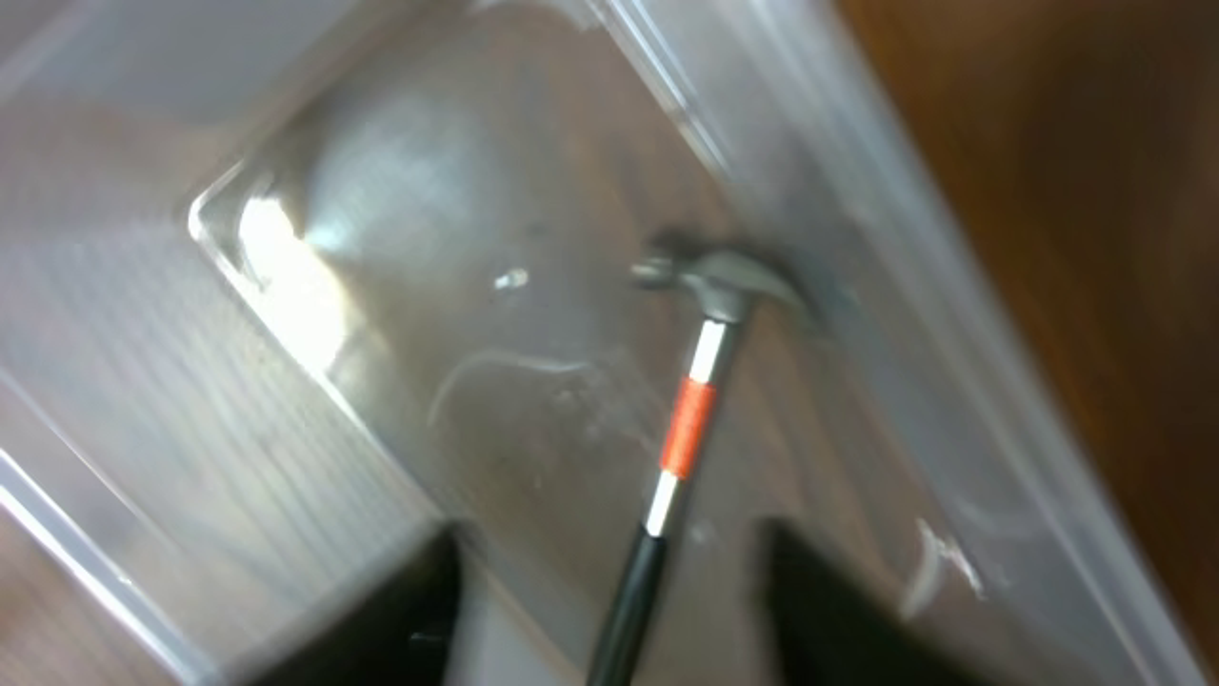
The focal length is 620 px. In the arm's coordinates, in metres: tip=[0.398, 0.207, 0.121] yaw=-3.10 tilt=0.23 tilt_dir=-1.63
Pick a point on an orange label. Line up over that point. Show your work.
Orange label: pixel (696, 397)
Where the gripper would land: (597, 363)
Gap right in the image ≈ 0.037 m
Gap up in the image ≈ -0.013 m
Image right, in the arm's axes = (cos(yaw), sin(yaw)) = (cos(-3.10), sin(-3.10)) = (-0.999, -0.042)
Image up, in the arm's axes = (-sin(yaw), cos(yaw)) = (0.042, -0.999)
Move = gap right × image right + gap up × image up = 0.037 × (-0.999, -0.042) + (-0.013) × (0.042, -0.999) = (-0.038, 0.011) m
New position = tip + move = (0.398, 0.207) + (-0.038, 0.011) = (0.360, 0.218) m
Length of the move = √((-0.038)² + 0.011²) = 0.040 m
Lined up to begin with (within 0.02 m)? 0.040 ≥ 0.02, so no
